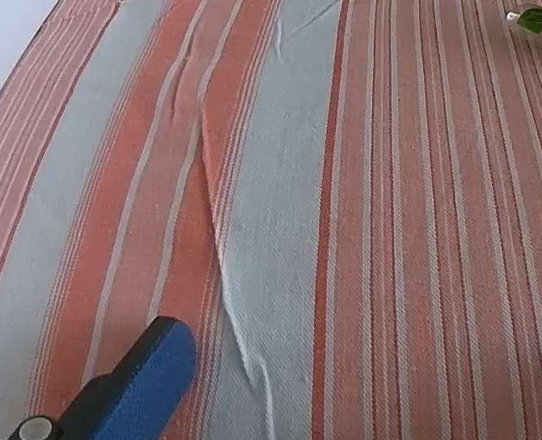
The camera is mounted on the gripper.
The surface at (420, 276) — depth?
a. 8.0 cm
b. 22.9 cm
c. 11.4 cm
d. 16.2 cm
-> c.
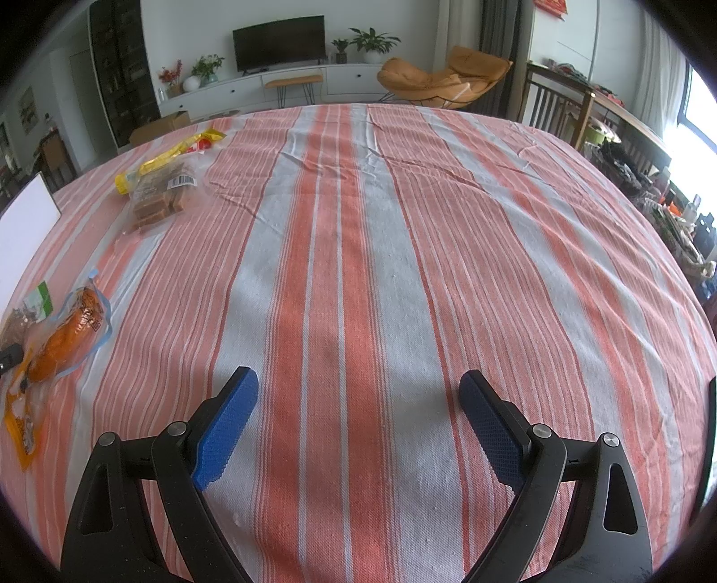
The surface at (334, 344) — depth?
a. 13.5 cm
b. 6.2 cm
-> a.
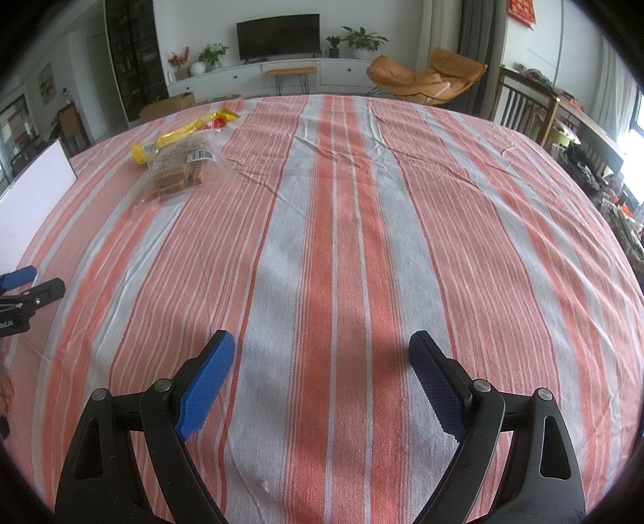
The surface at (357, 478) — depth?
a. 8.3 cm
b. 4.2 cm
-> a.
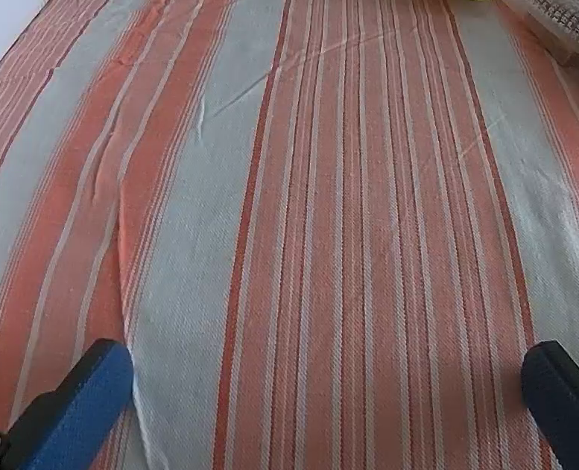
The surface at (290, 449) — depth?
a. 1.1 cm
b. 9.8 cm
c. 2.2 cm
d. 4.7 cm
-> b.
